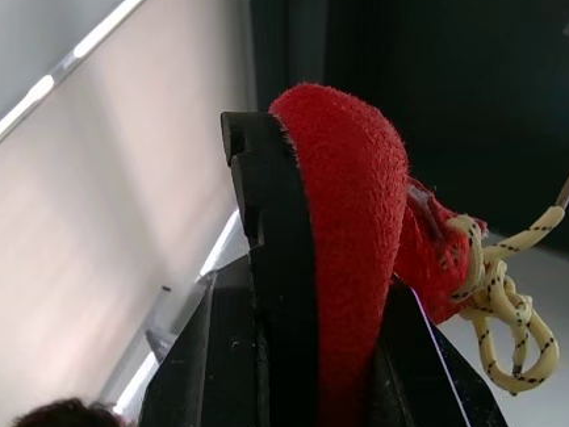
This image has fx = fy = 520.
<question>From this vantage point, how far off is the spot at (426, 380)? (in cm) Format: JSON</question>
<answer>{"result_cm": 6.4}</answer>
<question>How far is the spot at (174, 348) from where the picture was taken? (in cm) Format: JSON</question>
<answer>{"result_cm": 6.7}</answer>
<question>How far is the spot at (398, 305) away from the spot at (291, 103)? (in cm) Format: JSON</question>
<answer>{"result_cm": 3.7}</answer>
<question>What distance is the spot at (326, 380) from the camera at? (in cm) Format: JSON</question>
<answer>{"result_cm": 6.9}</answer>
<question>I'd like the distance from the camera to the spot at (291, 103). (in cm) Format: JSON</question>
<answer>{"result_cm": 8.7}</answer>
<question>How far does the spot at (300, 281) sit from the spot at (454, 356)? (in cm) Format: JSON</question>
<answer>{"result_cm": 2.3}</answer>
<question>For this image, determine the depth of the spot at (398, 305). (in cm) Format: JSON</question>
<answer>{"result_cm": 7.7}</answer>
